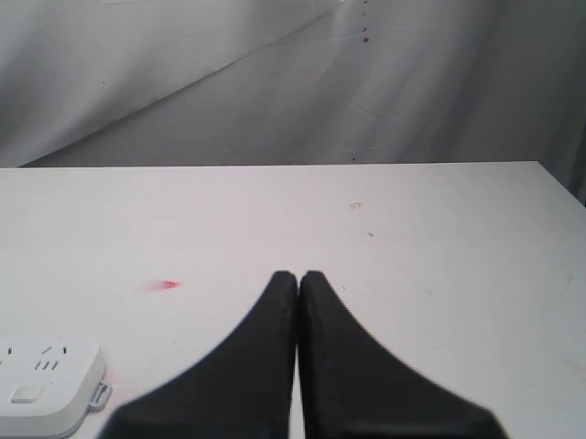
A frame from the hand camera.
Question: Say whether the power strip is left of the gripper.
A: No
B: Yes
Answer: B

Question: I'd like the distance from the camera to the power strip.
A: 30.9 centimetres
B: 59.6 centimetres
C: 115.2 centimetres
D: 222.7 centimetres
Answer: A

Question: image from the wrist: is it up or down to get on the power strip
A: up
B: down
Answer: B

